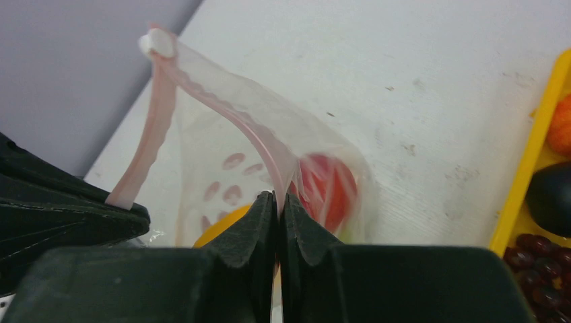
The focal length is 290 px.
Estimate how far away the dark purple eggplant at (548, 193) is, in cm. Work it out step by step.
Physical size ≈ 6.2 cm
Endpoints: (548, 167), (548, 230)
Apparent size = 230 - 167 = 63 px
Distance = focal length · physical size / apparent size = 290 · 6.2 / 63 = 28.5 cm
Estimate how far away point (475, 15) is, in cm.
40.8
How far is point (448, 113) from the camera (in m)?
0.384
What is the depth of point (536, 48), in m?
0.368
